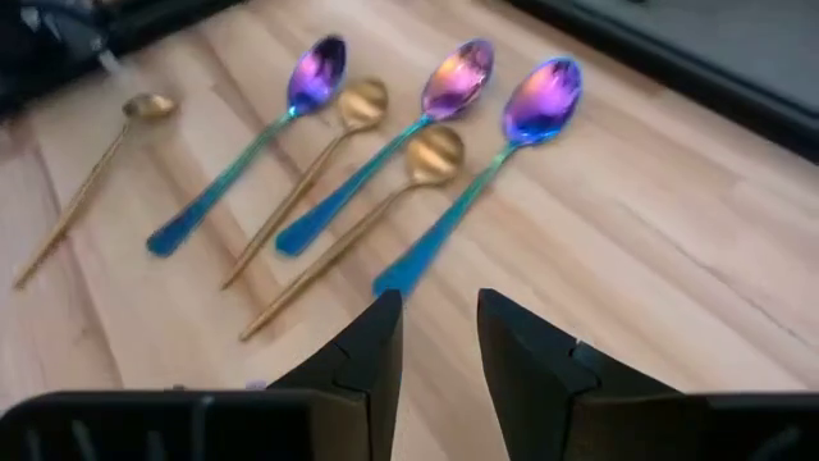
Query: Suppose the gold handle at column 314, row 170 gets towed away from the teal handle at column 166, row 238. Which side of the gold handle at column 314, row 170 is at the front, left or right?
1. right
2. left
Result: 1.
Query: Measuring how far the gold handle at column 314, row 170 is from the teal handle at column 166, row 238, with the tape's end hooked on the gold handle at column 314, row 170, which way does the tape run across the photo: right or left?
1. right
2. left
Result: 2.
